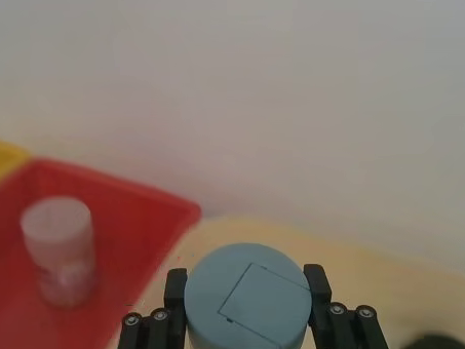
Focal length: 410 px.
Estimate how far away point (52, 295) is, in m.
0.397
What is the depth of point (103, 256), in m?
0.463
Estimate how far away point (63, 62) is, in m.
0.437
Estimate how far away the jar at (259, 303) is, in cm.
15.3
